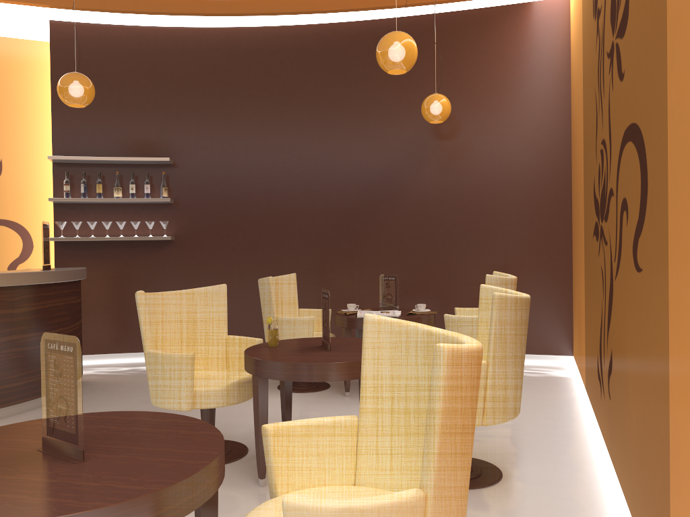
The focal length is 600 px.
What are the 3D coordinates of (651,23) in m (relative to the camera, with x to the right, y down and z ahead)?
(1.02, -0.78, 1.99)

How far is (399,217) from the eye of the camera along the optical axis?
664cm

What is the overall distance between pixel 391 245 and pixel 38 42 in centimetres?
489

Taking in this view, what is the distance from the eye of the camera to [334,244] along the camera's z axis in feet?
22.2

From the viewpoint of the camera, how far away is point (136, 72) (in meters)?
6.74

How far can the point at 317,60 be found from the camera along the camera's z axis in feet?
22.2

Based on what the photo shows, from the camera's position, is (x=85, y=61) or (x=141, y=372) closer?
(x=141, y=372)

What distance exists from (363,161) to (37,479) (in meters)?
5.57

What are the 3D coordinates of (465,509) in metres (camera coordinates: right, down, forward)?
(0.31, 0.64, 1.53)

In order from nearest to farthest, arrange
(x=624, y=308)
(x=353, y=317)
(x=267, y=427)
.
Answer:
(x=267, y=427) → (x=624, y=308) → (x=353, y=317)

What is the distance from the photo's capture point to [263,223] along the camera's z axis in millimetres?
6851

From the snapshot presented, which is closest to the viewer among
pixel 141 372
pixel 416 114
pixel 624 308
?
pixel 624 308

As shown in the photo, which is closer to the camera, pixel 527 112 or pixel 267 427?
pixel 267 427

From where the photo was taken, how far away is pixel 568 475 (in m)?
3.22

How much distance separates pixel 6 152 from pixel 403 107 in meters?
4.68

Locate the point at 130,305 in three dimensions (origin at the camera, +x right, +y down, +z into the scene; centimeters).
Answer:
(-243, 53, 676)

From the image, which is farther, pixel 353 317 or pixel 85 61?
pixel 85 61

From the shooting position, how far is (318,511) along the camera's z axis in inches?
51.8

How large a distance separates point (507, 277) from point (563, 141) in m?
2.05

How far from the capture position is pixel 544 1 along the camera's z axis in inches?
244

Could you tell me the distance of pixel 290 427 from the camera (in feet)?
6.35

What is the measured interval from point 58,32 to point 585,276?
19.6ft

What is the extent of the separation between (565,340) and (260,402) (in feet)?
13.5
